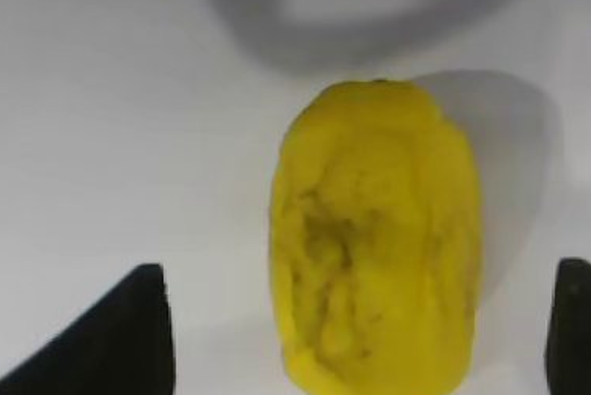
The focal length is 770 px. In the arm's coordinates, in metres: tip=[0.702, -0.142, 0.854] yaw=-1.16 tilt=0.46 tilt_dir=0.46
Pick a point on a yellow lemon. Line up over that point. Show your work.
Yellow lemon: at (376, 216)
Where the gripper would land: (356, 292)
Error right in the picture ≈ 0.003 m
Error up in the picture ≈ 0.014 m
Picture right, in the arm's axes = (cos(yaw), sin(yaw)) = (cos(-1.16), sin(-1.16)) = (0.399, -0.917)
Picture up, in the arm's axes = (-sin(yaw), cos(yaw)) = (0.917, 0.399)
Move = error right × picture right + error up × picture up = 0.003 × (0.399, -0.917) + 0.014 × (0.917, 0.399) = (0.014, 0.003) m
Goal = tip + move = (0.702, -0.142) + (0.014, 0.003) = (0.716, -0.139) m
Length of the move = √(0.014² + 0.003²) = 0.014 m
Lined up before the move (within 0.02 m)? 0.014 < 0.02, so yes
